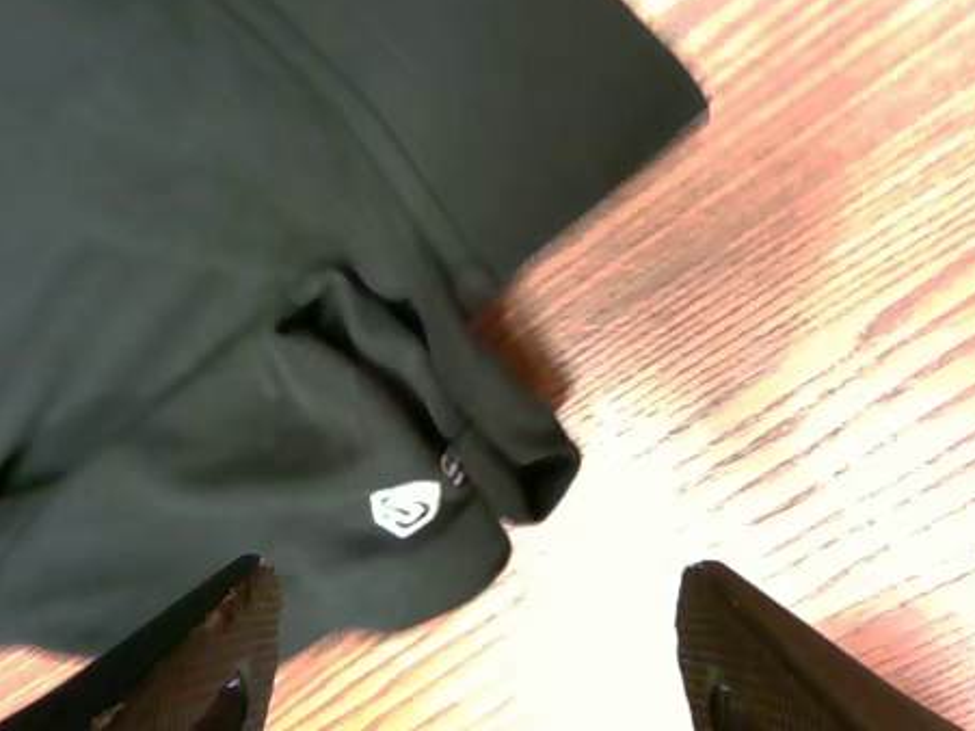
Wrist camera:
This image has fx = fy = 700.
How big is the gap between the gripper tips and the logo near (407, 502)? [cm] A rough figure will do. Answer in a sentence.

Right now, the logo near (407, 502) is 12 cm from the gripper tips.

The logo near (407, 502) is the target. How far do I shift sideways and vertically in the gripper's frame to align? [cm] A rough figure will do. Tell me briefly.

Go 2 cm left and 6 cm down.

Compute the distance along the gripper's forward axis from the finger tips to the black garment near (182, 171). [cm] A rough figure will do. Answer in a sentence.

Along the tool axis, the black garment near (182, 171) sits beyond the tool tip by 12 cm.

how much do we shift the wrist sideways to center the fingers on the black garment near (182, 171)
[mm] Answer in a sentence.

The lateral move that lines the hand up with the black garment near (182, 171) is 83 mm left.

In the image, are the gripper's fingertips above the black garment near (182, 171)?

No.

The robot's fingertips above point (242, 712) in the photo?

Yes.

